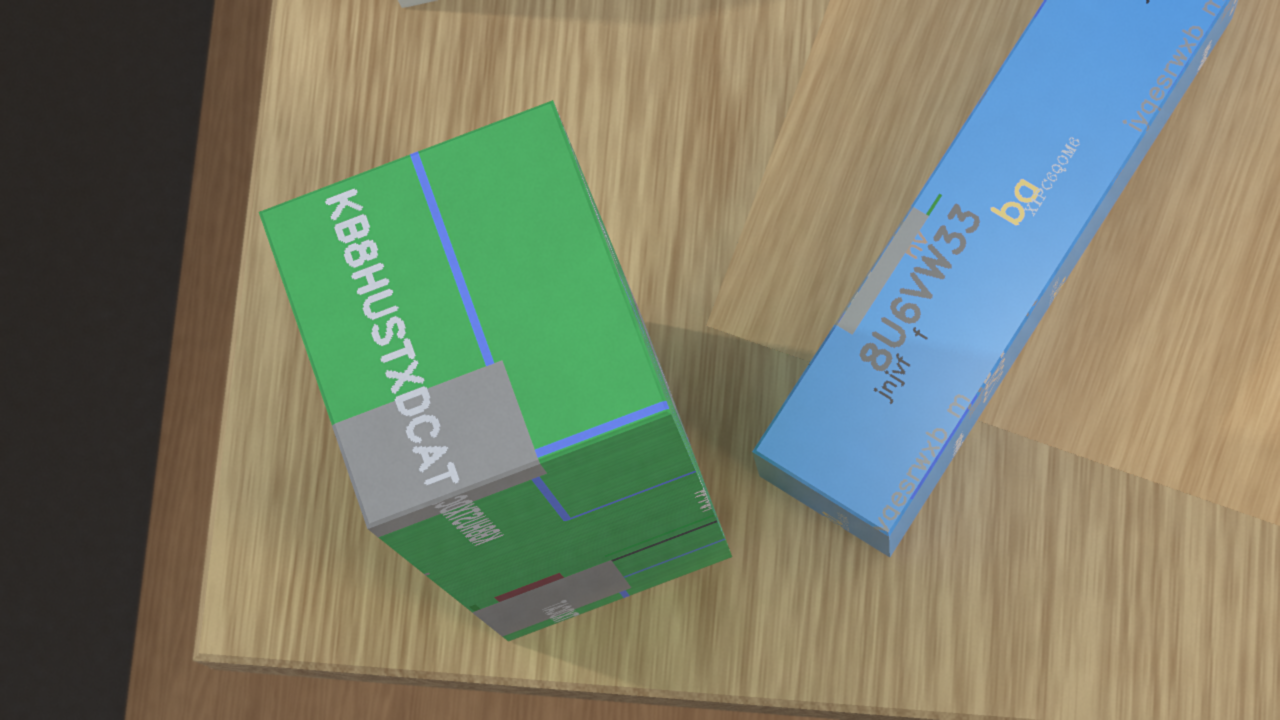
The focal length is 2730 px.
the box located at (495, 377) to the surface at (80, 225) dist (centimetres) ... 83.6
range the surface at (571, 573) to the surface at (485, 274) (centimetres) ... 14.2
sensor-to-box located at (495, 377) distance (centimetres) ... 55.4
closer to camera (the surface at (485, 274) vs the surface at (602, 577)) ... surface at (485, 274)
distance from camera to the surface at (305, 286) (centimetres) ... 56.2
